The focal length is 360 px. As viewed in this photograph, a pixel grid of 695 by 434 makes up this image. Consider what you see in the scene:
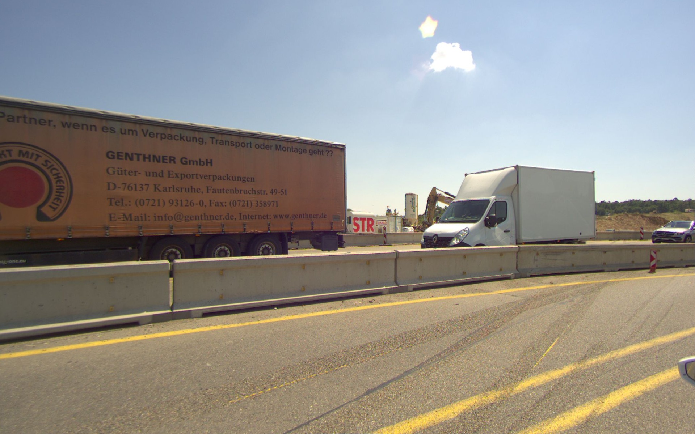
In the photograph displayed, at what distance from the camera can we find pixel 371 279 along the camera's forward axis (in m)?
6.90

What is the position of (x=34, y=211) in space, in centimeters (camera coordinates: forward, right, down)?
(768, -681, -18)

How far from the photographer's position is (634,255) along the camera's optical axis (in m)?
11.7

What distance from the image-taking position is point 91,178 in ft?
27.3

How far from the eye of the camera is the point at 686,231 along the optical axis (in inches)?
987

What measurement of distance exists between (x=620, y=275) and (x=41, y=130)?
14.4 meters

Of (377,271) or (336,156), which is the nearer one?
(377,271)

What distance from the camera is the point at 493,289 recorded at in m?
7.27

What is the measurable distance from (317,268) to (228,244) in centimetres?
503

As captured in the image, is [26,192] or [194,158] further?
[194,158]

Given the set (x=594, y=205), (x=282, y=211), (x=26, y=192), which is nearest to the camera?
(x=26, y=192)

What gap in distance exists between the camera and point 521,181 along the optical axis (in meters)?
11.3

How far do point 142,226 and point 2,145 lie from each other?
301cm

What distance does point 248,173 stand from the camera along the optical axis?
10537mm

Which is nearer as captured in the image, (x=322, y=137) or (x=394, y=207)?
(x=322, y=137)

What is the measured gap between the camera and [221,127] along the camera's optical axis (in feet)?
33.7

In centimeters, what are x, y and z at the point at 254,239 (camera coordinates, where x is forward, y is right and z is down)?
(1062, -285, 56)

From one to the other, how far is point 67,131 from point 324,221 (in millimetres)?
7122

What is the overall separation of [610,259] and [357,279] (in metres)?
9.13

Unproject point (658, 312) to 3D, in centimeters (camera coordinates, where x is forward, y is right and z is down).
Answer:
(573, 496, 144)

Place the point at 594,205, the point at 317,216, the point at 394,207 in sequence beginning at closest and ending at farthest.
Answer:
the point at 317,216
the point at 594,205
the point at 394,207

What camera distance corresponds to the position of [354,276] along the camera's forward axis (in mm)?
6641

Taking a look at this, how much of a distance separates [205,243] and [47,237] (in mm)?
3412
